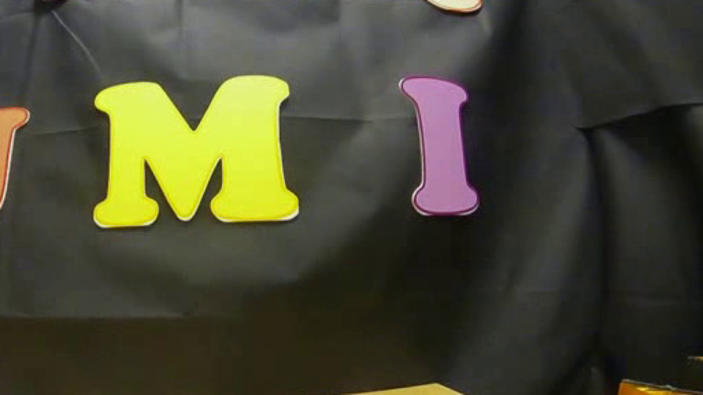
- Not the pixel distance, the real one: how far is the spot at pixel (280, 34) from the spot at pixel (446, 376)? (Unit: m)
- approx. 0.801m
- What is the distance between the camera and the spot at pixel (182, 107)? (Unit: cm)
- approx. 70.5cm
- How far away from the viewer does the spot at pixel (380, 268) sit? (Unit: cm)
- approx. 76.4cm
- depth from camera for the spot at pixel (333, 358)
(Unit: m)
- approx. 0.706m
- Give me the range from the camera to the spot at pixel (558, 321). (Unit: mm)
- approx. 818mm
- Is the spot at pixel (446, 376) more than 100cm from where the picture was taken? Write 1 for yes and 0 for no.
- 0
